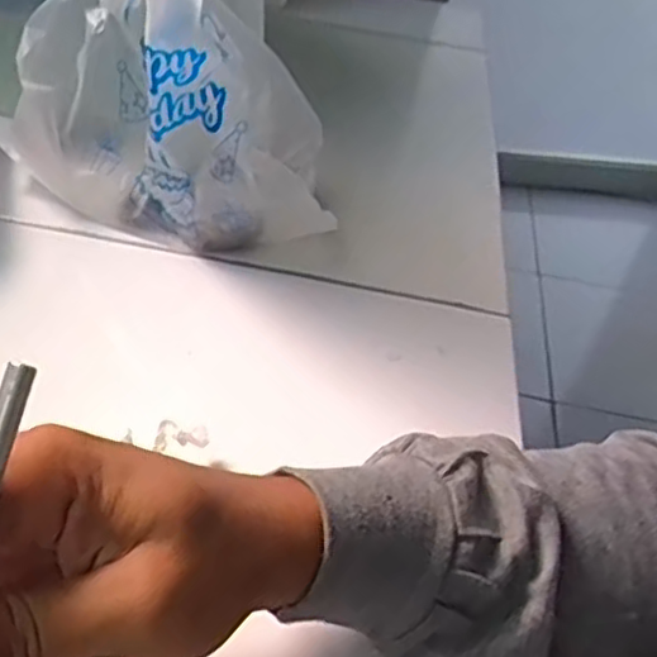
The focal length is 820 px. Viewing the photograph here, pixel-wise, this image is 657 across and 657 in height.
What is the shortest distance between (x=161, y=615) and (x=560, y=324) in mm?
1718

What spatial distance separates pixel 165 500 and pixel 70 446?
3.3cm

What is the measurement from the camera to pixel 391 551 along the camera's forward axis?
0.294 m

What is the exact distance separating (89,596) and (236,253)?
32.1cm

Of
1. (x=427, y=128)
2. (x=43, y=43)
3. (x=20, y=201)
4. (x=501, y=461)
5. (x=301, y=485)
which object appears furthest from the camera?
(x=427, y=128)

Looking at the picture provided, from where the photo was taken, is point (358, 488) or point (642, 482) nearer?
point (358, 488)

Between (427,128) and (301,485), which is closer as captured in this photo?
(301,485)

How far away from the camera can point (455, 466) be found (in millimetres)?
321

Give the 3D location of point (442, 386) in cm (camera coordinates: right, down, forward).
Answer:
(6.4, 3.4, 48.5)

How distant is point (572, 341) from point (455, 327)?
4.673 ft

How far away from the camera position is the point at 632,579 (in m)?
0.336

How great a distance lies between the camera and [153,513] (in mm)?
234

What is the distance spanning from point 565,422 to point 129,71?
122.3cm

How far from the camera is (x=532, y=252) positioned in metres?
2.078

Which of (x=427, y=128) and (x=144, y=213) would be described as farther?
(x=427, y=128)

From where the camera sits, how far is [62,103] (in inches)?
19.89

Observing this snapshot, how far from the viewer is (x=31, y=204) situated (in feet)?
1.766

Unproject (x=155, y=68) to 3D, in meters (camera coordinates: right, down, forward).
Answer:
(-0.092, -0.136, 0.429)

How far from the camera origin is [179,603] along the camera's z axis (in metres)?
0.229

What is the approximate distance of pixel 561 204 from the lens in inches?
78.83

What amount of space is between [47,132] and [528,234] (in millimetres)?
1689

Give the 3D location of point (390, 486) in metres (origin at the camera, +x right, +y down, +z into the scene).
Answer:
(0.022, 0.058, 0.304)

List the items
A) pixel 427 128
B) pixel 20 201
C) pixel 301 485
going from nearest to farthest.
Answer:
pixel 301 485, pixel 20 201, pixel 427 128
